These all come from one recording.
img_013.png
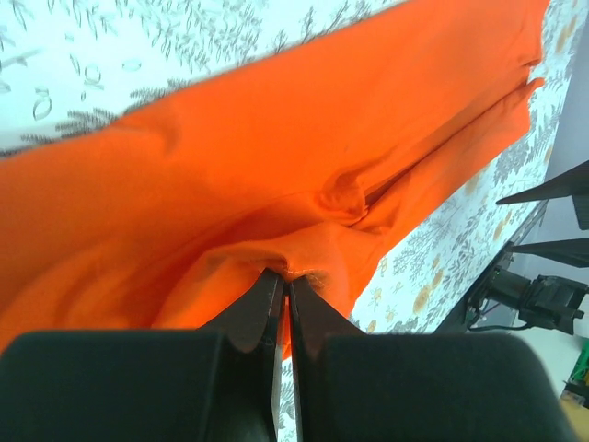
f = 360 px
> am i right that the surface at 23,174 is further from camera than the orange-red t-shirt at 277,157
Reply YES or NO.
NO
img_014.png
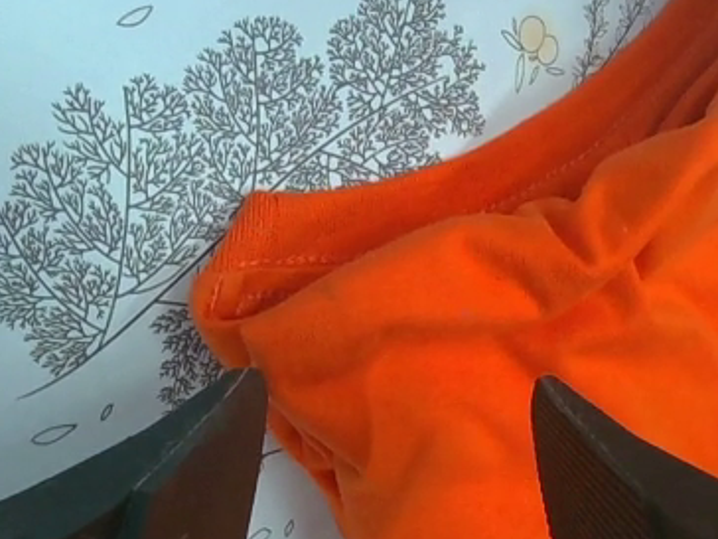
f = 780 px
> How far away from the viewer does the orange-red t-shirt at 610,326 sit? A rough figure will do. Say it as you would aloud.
Twenty centimetres
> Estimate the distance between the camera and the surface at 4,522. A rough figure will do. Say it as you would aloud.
Eight centimetres
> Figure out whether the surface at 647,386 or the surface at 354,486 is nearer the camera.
The surface at 354,486
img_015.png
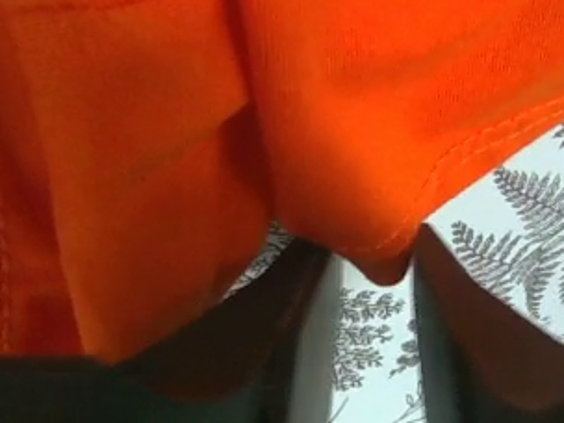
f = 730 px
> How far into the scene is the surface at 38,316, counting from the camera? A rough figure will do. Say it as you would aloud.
Twelve centimetres
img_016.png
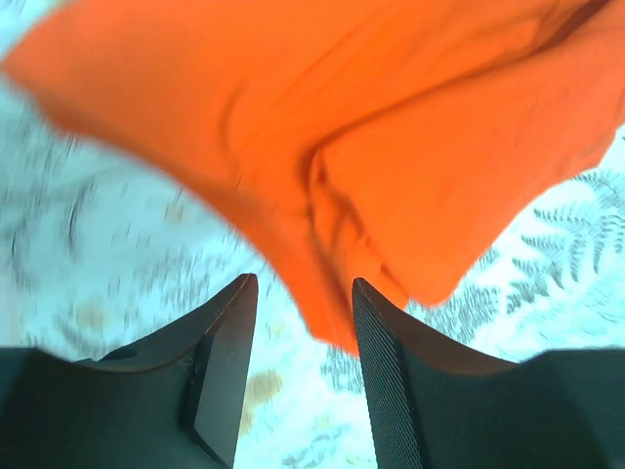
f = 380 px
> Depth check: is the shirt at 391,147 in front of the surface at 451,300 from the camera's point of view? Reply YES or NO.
YES
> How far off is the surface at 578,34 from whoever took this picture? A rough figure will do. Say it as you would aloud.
Nineteen centimetres
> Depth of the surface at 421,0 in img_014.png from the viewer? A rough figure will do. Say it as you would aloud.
Nineteen centimetres
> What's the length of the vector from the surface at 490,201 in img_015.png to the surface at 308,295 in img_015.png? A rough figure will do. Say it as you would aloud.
Eight centimetres
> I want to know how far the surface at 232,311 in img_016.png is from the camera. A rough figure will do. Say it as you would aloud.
Eleven centimetres
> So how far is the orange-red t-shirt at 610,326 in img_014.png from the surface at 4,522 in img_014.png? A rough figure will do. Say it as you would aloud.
Sixteen centimetres
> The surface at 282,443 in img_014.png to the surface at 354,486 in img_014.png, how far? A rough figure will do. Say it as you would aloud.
Two centimetres
